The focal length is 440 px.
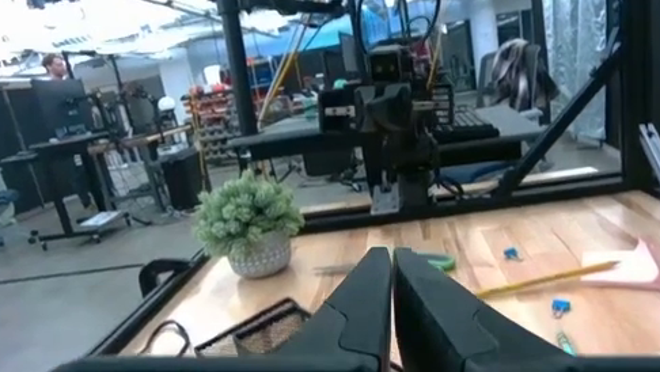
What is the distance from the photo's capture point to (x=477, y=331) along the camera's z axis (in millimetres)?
63

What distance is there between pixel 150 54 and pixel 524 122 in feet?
14.072

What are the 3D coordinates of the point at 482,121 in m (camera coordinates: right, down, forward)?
(0.375, -0.158, 1.059)

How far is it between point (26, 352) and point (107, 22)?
3.432 metres

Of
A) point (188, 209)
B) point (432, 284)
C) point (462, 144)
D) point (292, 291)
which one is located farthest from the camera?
point (188, 209)

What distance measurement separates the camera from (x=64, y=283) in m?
2.780

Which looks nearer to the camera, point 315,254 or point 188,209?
point 315,254

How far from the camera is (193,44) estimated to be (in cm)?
453.1

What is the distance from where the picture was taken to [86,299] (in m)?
2.492

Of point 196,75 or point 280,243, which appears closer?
point 280,243

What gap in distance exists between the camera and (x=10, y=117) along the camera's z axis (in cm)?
404.8

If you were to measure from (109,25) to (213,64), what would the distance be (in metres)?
1.047

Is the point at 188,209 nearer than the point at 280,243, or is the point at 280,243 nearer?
the point at 280,243

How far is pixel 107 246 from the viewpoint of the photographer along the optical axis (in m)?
3.354

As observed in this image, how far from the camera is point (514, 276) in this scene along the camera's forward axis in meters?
0.510

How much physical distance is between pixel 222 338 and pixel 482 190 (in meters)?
0.525

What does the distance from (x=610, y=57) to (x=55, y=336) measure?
2.473 metres

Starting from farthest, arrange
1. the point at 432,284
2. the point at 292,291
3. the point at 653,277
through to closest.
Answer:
the point at 292,291, the point at 653,277, the point at 432,284

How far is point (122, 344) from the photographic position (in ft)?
1.682

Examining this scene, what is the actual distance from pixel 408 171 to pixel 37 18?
483.8cm

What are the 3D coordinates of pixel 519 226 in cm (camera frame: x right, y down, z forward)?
(28.5, 6.0, 64.6)

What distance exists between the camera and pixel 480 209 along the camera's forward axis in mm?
732

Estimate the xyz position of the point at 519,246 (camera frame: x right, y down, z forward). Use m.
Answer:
(0.257, 0.082, 0.582)
